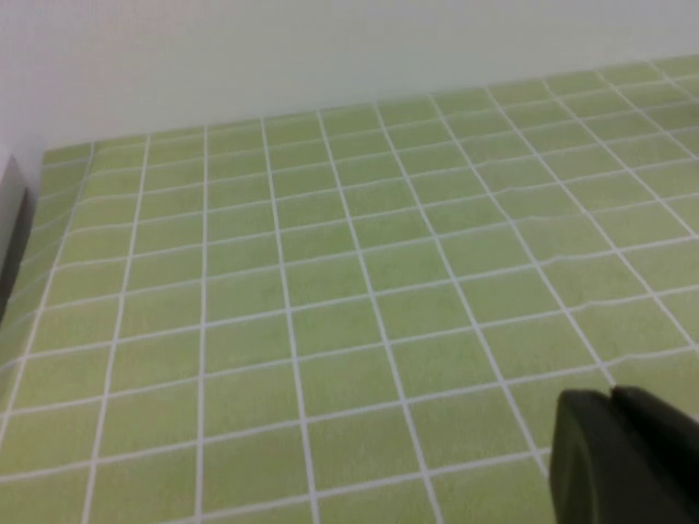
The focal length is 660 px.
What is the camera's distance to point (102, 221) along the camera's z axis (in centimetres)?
49.7

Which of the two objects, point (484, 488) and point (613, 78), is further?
point (613, 78)

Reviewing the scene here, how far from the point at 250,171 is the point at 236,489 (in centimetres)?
29.0

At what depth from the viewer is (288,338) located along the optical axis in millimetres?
378

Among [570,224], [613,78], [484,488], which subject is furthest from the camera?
[613,78]

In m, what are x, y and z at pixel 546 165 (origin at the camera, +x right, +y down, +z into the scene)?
(0.143, -0.076, 0.492)

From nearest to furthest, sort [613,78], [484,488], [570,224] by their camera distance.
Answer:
[484,488] → [570,224] → [613,78]

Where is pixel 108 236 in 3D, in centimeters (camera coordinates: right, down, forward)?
(-17.5, -2.3, 48.0)

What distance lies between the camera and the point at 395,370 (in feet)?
1.147

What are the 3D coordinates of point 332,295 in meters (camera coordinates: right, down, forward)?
(-0.012, 0.016, 0.403)

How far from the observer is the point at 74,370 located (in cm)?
37.5

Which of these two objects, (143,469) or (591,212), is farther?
(591,212)

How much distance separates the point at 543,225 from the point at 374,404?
0.178 m

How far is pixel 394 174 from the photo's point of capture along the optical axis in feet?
1.665

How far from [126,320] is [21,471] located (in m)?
0.107

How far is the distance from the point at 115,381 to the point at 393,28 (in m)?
0.375

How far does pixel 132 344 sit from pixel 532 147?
0.325m

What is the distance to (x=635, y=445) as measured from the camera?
9.1 centimetres

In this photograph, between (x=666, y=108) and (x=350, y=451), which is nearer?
(x=350, y=451)

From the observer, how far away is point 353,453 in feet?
1.028

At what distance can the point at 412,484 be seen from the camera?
0.298m

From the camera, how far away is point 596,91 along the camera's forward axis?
57.7 centimetres

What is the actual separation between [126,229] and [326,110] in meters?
0.216
